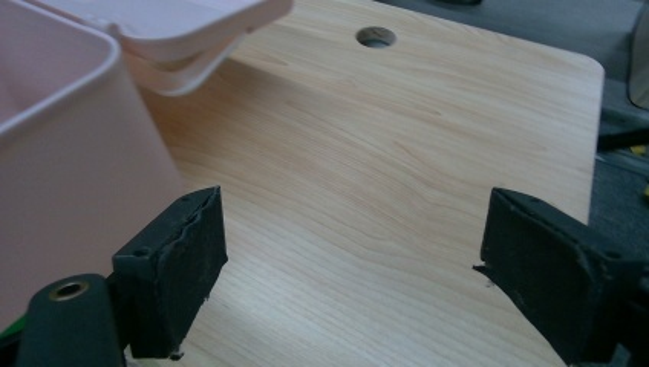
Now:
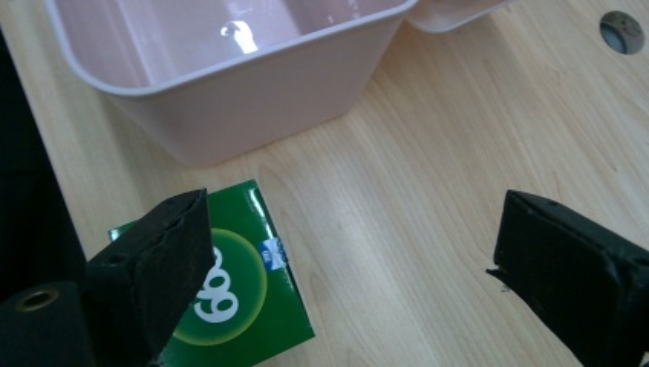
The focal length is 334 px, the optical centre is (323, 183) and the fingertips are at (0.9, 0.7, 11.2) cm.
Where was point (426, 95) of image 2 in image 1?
[251, 150]
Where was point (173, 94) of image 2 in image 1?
out of view
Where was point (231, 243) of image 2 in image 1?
out of view
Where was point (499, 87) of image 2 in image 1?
[311, 112]
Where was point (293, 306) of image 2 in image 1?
out of view
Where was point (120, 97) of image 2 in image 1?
out of view
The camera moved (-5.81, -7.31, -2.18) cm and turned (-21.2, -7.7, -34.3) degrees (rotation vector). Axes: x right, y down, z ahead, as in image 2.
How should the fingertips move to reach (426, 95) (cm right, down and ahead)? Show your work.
Match in image 1: (251, 150)
Lens distortion: small
Without the rotation = (251, 150) rotated by (21.2, 7.7, 34.3) degrees = (362, -4)
Disparity in y = -4 - 95 = -99 px
Pixels from centre = -4 - 183 = -187 px
Depth = (focal length * move down - pixels from centre * move ahead) / disparity = (334 * (-7.31) - (-187) * (-2.18)) / (-99) = (-2441.54 - 407.66) / (-99) = -2849.2 / (-99) = 28.8 cm
Right of the camera = (x - centre x) * depth / focal length = (426 - 323) * 28.8 / 334 = 8.9 cm
Down from the camera = (y - centre y) * depth / focal length = (95 - 183) * 28.8 / 334 = -7.6 cm
Offset = (right, down, depth) - fingertips = (8.9, -7.6, 28.8) - (0.9, 0.7, 11.2) = (8.0, -8.3, 17.6) cm
If I closed now, would that point be between the fingertips? no
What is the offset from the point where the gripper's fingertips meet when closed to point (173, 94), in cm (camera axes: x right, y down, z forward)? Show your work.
Match in image 1: out of view, so can't triangulate
Depth by eye ≈ 13.4 cm
Right of the camera = (x - centre x) * depth / focal length = (173 - 323) * 13.4 / 334 = -6.0 cm
Down from the camera = (y - centre y) * depth / focal length = (94 - 183) * 13.4 / 334 = -3.6 cm
Offset = (right, down, depth) - fingertips = (-6.0, -3.6, 13.4) - (0.9, 0.7, 11.2) = (-6.9, -4.3, 2.2) cm
If I closed now, would that point be between the fingertips? no
